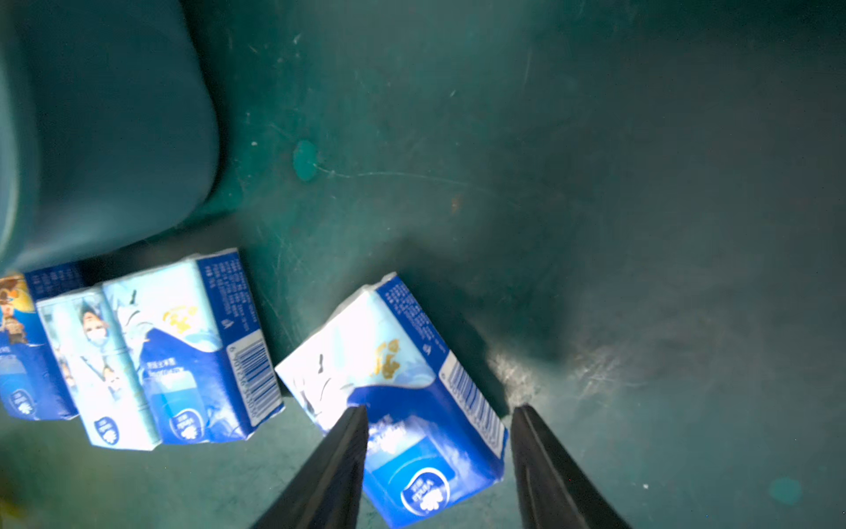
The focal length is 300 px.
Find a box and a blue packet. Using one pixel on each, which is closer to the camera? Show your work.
Box: at (80, 325), depth ≈ 13.4 cm
Blue packet: at (377, 359), depth ≈ 9.9 cm
Compare the depths: 9.9 < 13.4
Closer to the camera: blue packet
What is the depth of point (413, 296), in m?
0.120
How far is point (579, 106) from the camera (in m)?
0.098
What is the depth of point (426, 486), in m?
0.101
